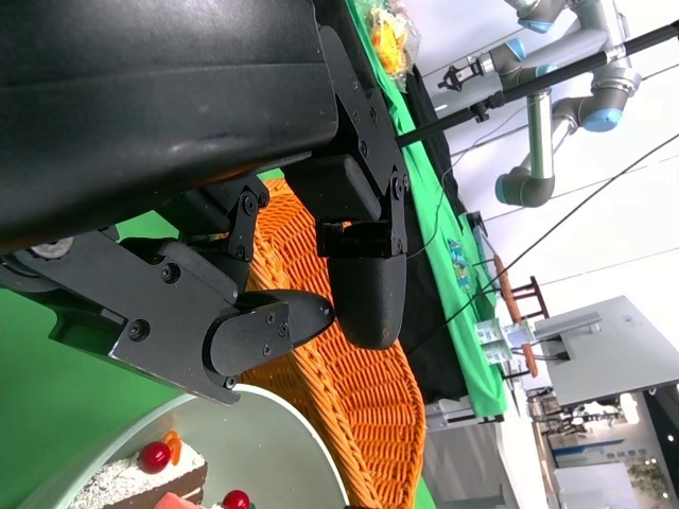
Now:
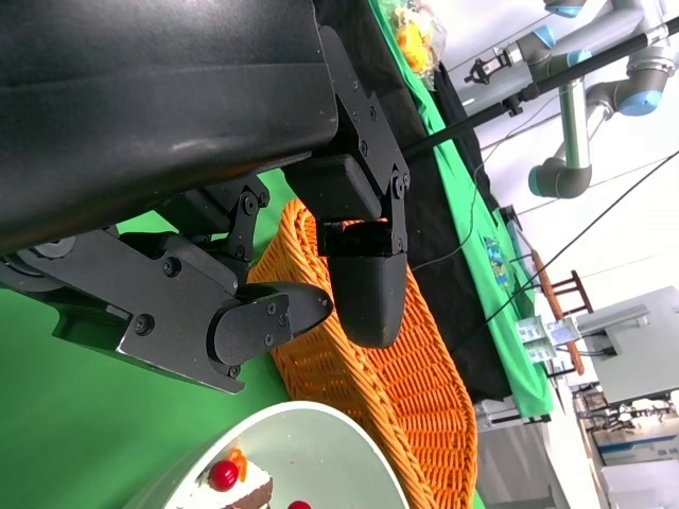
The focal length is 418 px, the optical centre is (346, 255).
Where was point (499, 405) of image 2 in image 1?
[455, 405]
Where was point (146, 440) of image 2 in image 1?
[77, 421]
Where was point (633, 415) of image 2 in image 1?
[585, 419]
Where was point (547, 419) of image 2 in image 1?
[501, 419]
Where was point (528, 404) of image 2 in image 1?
[483, 404]
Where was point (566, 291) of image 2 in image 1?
[524, 295]
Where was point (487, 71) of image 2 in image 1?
[460, 78]
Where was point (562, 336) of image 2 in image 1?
[518, 339]
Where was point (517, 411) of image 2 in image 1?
[472, 411]
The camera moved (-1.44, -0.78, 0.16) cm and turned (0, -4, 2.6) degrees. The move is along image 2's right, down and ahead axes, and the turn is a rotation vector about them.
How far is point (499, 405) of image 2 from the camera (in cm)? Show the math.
In image 1: (455, 405)
Lens distortion: small
Without the rotation = (455, 405) rotated by (0, 4, -2.6) degrees = (494, 402)
Parallax in x = 494 - 499 = -5 px, too small to triangulate
Depth ≈ 105.3 cm
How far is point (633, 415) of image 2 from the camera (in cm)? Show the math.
In image 1: (585, 419)
Lens distortion: small
Without the rotation = (585, 419) rotated by (0, 4, -2.6) degrees = (633, 414)
Parallax in y = 414 - 415 = -1 px, too small to triangulate
Depth ≈ 469.9 cm
